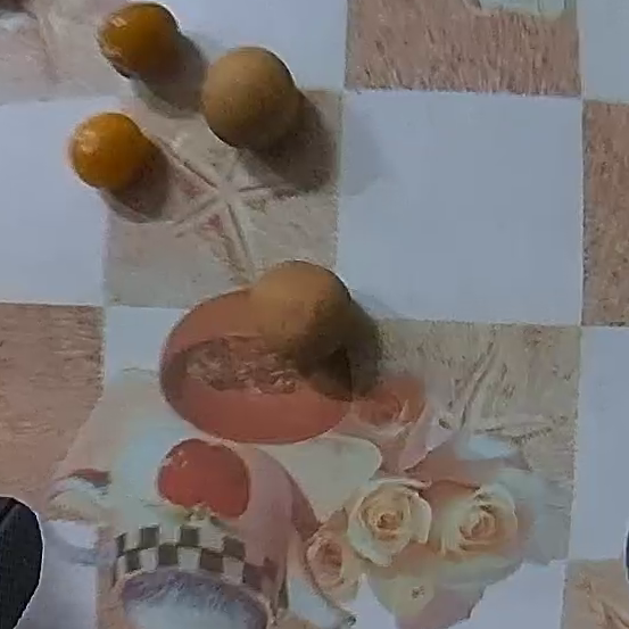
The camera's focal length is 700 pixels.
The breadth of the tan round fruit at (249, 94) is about 25 millimetres.
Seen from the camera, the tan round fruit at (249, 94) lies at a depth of 168 millimetres.
